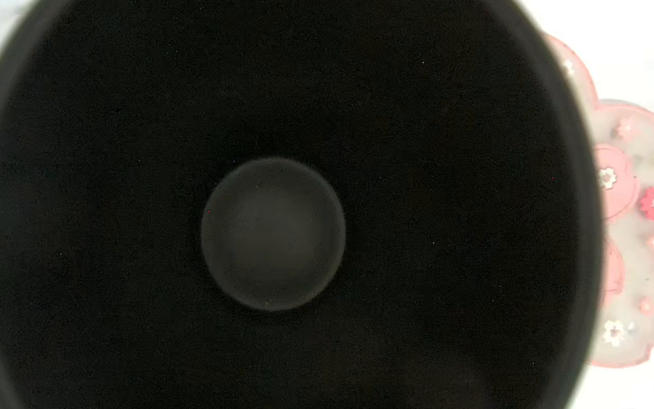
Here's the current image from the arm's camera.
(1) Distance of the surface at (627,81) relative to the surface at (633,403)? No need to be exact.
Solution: 15 centimeters
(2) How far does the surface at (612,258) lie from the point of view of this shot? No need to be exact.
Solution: 19 centimeters
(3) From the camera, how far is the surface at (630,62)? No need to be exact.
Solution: 21 centimeters
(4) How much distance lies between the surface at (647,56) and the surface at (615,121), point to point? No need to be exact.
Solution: 4 centimeters
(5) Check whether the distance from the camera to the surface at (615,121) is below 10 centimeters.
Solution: Nope
